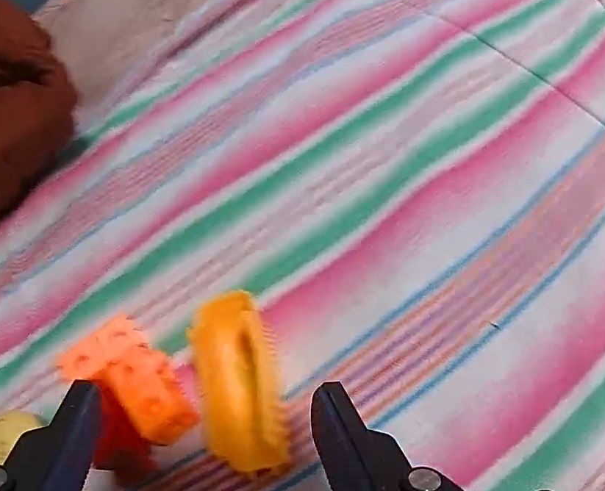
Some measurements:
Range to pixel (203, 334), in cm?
About 17.0cm.
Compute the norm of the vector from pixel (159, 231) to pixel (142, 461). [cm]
Estimated: 11.8cm.
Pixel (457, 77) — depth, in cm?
24.0cm or so.
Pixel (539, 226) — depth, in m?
I'd estimate 0.183m.
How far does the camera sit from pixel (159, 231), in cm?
Around 23.0cm.
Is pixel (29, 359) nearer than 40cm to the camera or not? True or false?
true
